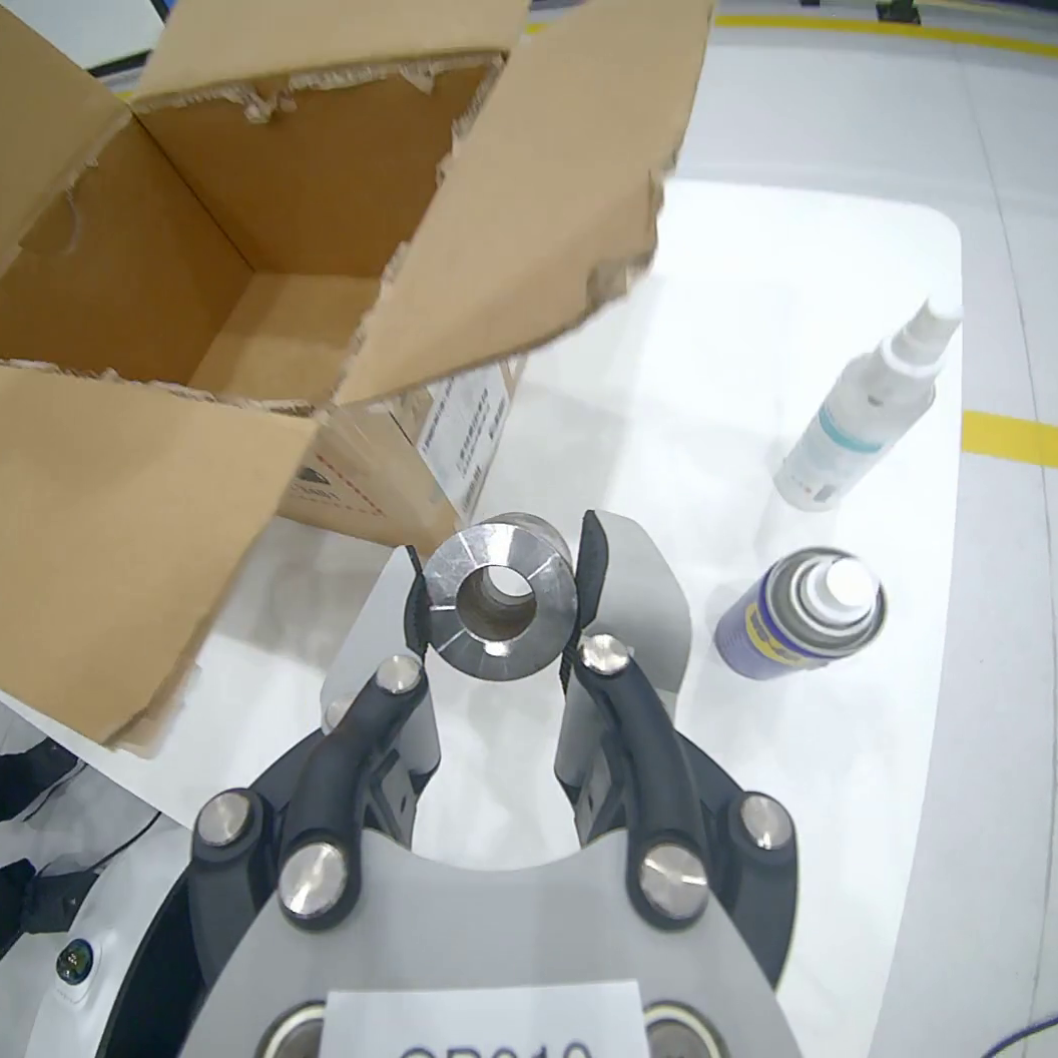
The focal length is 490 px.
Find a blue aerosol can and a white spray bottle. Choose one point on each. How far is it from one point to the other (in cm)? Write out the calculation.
Blue aerosol can: at (804, 616), depth ≈ 17.7 cm
White spray bottle: at (867, 420), depth ≈ 20.8 cm
Gap across the image ≈ 9.6 cm
Depth gap = 20.8 − 17.7 = 3.1 cm
Total distance = √(gap across the image² + depth gap²) = √(9.6² + 3.1²) = 10.1 cm
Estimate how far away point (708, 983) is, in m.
0.057
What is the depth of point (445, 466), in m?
0.268
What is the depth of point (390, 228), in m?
0.379
